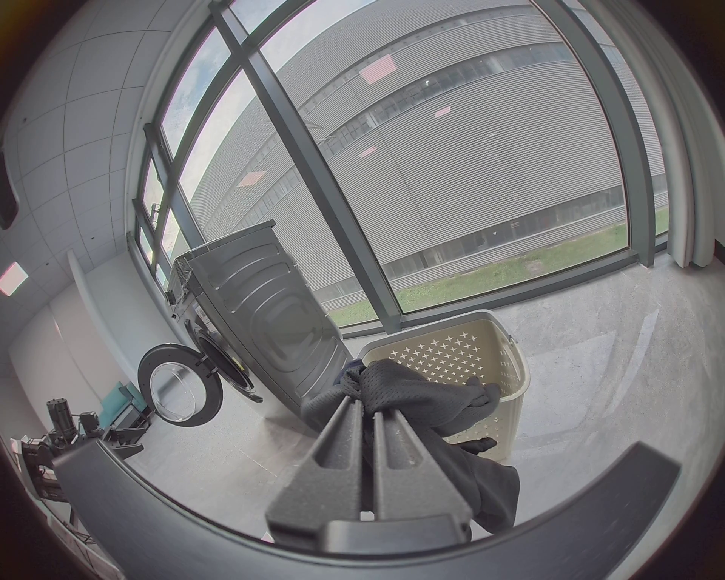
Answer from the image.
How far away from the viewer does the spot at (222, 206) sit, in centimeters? 128.3 centimeters
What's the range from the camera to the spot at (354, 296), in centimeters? 125.5 centimeters
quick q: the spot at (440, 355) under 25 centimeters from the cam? No
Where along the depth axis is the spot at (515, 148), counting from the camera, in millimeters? 585 millimeters
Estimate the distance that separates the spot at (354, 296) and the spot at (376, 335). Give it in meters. 0.282 meters
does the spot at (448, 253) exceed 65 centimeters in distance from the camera Yes
